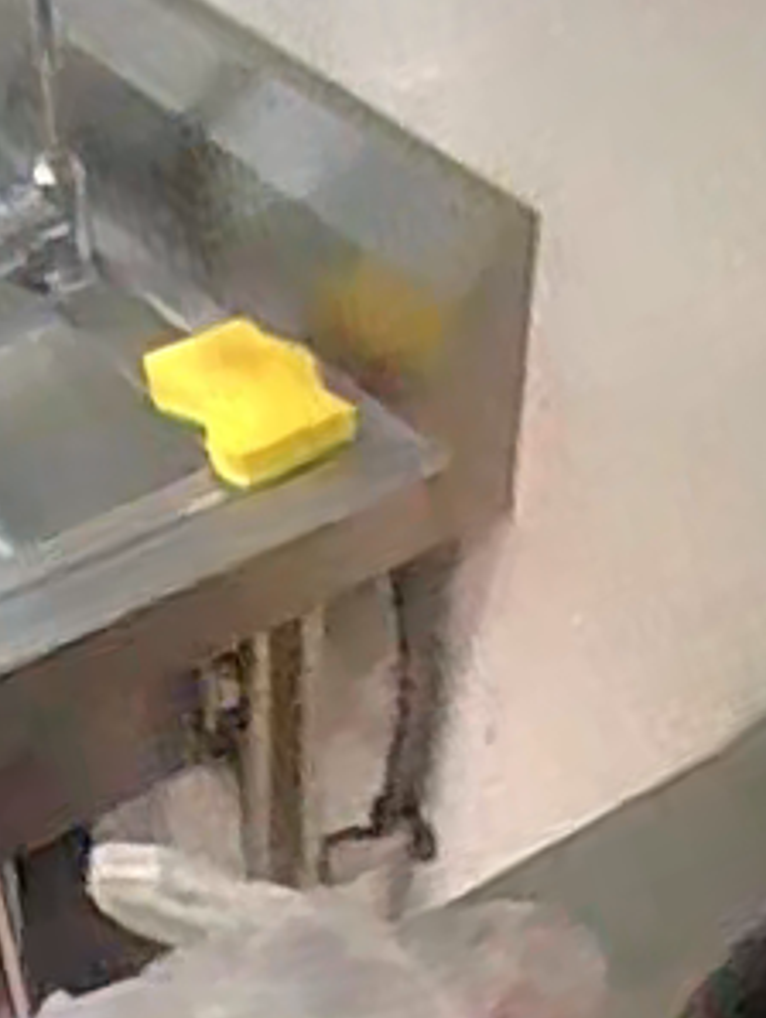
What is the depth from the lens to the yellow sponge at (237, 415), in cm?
103.5
